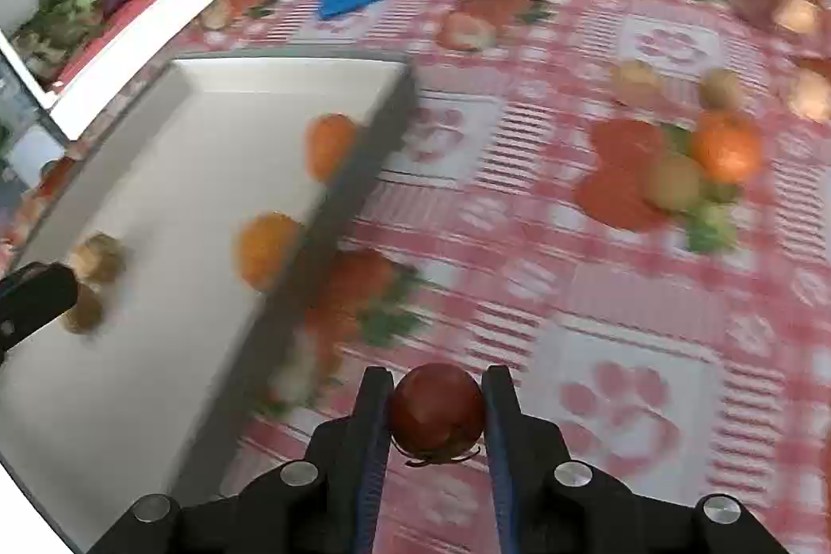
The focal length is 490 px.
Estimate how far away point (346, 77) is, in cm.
27.4
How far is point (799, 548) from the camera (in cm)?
11.4
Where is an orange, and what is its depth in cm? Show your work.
Pixel: (262, 244)
Endpoints: (243, 280), (279, 213)
Apparent size = √((279 − 243)² + (280 − 213)²) = 76 px
Real size ≈ 3.2 cm
Distance = focal length × real size / apparent size = 490 × 3.2 / 76 = 20.6 cm
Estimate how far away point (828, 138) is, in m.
0.211
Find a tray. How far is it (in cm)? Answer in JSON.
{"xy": [135, 408], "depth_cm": 19.2}
